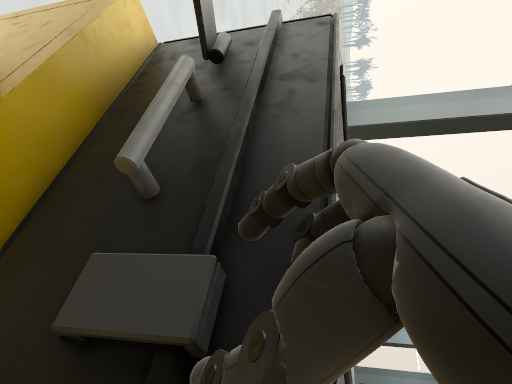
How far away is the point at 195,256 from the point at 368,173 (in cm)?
12.6

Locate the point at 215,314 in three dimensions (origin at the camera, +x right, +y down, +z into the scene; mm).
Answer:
(-23, 68, 194)

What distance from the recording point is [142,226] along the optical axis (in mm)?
265

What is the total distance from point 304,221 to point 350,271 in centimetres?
9.6

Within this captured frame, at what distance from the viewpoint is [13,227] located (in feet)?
0.982

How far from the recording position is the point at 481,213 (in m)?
0.069

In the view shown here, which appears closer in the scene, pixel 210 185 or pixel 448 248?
pixel 448 248

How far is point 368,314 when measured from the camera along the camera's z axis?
3.21 inches

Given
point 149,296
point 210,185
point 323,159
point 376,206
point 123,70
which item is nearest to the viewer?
point 376,206

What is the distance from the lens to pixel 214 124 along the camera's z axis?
34.0 cm

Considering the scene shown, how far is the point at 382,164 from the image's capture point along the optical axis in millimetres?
102

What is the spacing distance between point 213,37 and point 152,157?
0.202m

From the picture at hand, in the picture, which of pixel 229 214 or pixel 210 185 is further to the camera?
pixel 210 185

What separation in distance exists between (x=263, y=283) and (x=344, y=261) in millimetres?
131

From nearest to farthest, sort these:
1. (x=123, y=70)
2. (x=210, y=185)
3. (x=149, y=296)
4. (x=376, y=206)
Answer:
(x=376, y=206) < (x=149, y=296) < (x=210, y=185) < (x=123, y=70)

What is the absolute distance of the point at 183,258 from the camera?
201 millimetres

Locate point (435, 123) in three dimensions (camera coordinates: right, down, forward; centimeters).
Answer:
(60.1, -22.9, 116.8)

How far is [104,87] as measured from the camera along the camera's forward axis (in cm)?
41.5

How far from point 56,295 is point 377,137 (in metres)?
1.189

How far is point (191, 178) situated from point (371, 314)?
22.9cm

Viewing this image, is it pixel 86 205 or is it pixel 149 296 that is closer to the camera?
pixel 149 296

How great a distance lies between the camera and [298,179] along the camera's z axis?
0.160 metres

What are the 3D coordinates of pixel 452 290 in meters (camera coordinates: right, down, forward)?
(0.034, 0.017, 0.061)
